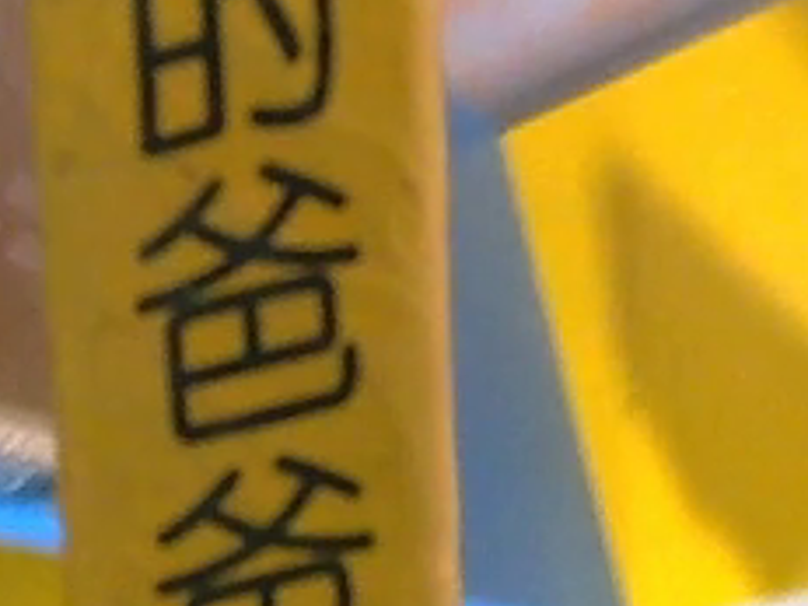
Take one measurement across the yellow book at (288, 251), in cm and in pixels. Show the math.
True size ≈ 1.5 cm
Edge pixels: (51, 258), (443, 247)
Apparent size = sqrt((443 - 51)^2 + (258 - 247)^2) = 392 px
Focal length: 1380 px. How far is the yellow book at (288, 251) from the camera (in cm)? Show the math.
Distance = focal length * true size / apparent size = 1380 * 1.5 / 392 = 5.3 cm
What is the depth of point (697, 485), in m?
0.46
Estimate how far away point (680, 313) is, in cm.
48.4
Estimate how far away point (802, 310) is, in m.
0.46
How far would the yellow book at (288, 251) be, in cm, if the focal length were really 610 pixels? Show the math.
Distance = focal length * true size / apparent size = 610 * 1.5 / 392 = 2.3 cm
